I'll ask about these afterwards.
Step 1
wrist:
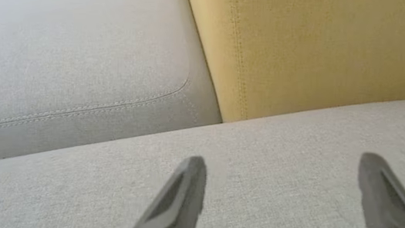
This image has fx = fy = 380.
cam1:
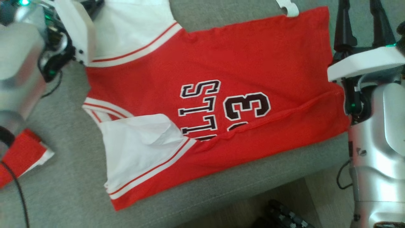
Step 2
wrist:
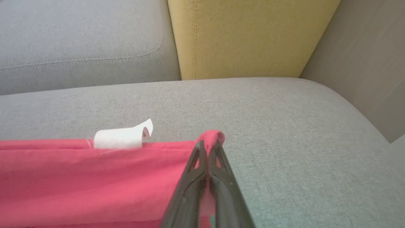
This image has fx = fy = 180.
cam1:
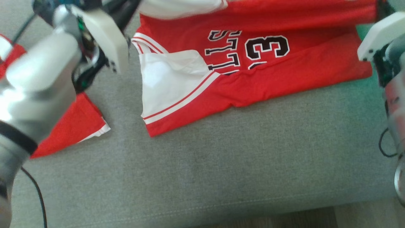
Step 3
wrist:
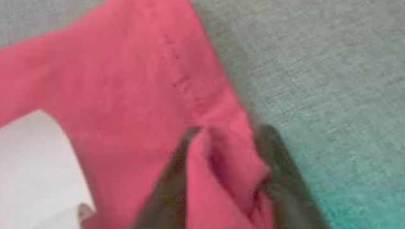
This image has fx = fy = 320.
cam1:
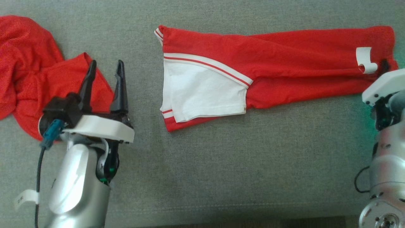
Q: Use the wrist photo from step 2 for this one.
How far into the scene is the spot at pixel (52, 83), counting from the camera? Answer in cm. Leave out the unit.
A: 38.3
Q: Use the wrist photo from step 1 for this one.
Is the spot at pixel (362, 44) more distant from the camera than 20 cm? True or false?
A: true
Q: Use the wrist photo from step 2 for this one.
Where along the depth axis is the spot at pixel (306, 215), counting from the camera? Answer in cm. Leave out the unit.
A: 15.2
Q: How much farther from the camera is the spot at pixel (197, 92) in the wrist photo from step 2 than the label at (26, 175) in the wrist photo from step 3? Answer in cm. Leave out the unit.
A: 18.5
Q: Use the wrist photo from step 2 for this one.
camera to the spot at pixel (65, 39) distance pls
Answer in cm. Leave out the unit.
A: 40.0
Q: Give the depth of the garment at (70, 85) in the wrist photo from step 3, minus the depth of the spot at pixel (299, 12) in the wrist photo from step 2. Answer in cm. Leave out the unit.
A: -21.8
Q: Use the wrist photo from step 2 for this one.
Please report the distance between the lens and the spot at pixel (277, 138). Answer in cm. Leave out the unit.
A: 21.5
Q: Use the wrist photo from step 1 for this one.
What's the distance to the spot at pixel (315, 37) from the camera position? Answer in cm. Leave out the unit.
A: 44.1
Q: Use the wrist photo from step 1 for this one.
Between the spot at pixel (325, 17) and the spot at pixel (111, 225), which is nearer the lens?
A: spot at pixel (111, 225)
